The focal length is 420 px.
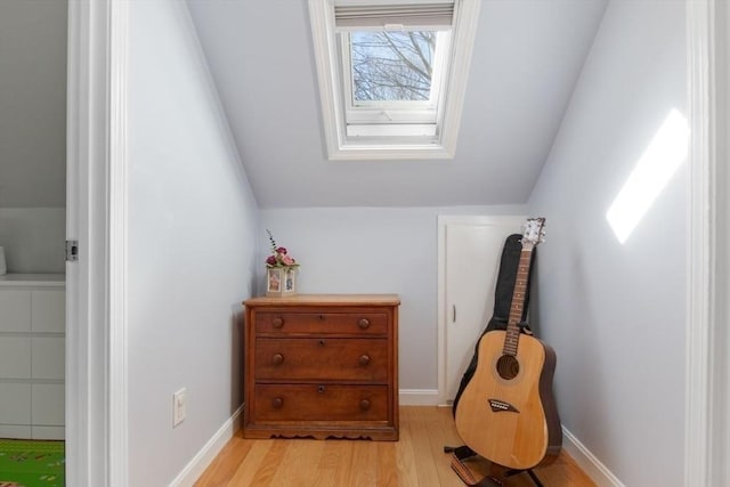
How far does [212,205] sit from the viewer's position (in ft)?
6.17

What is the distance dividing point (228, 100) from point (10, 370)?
156 cm

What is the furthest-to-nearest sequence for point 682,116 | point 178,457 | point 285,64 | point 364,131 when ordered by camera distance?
point 364,131
point 285,64
point 178,457
point 682,116

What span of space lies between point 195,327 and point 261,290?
2.99ft

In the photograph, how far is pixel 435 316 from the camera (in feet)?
8.32

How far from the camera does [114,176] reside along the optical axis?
3.87 ft

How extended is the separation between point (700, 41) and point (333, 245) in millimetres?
1909

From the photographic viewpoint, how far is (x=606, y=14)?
1.64 m

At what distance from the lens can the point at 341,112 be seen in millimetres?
2174

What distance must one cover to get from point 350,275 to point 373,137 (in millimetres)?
832

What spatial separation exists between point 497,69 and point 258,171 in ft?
4.36

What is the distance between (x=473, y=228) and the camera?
2504 millimetres

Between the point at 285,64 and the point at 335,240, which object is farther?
the point at 335,240

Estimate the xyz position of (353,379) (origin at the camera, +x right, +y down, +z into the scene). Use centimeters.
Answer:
(-6, 68, 211)

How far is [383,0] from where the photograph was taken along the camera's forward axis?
1.77 meters

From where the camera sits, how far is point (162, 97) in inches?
56.9

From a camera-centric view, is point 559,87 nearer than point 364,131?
Yes

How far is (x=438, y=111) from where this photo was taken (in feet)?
7.32

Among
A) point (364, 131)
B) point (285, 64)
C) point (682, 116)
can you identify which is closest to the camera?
point (682, 116)

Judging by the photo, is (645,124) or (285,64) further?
(285,64)

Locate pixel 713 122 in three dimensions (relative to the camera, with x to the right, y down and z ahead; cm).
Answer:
(85, -29, 102)

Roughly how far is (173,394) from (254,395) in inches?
25.3

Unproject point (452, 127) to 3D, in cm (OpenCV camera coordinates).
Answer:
(44, -58, 210)
